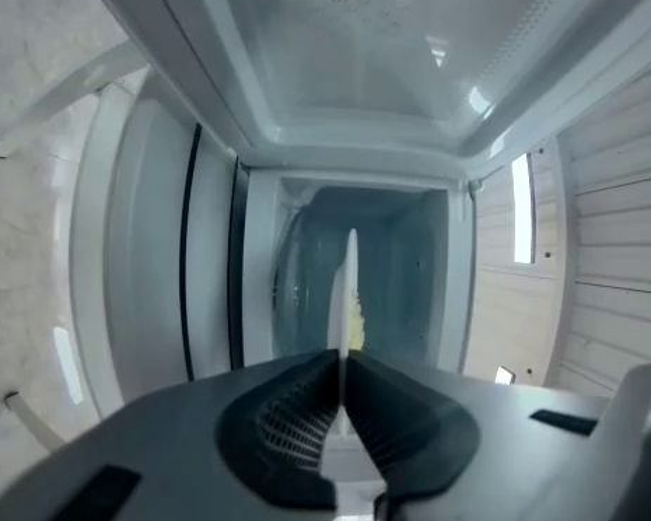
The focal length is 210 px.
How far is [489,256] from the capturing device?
199.5cm

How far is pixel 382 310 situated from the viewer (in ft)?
1.338

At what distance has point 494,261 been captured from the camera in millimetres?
1907

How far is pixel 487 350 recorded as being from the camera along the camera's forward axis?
1896 mm

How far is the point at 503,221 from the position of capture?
176.5cm

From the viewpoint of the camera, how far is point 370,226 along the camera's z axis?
0.394 m

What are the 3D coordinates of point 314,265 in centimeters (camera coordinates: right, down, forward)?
(-2.2, 1.0, 41.1)

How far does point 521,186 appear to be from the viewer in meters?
1.161

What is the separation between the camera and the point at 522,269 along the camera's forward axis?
151.5 cm

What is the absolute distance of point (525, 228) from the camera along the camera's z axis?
115.8cm

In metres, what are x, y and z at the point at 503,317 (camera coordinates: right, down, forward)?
(1.806, 0.608, 1.731)
